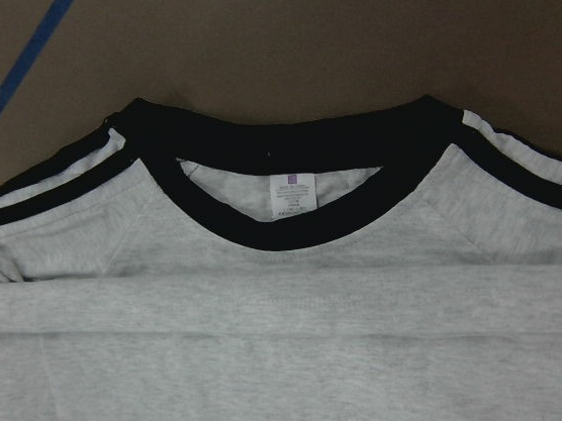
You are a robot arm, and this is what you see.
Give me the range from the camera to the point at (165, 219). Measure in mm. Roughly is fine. 285
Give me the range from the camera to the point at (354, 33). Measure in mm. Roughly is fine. 244
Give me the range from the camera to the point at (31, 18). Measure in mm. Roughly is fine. 278
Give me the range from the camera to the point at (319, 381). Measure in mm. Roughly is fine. 285
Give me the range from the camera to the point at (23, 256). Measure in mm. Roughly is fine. 314
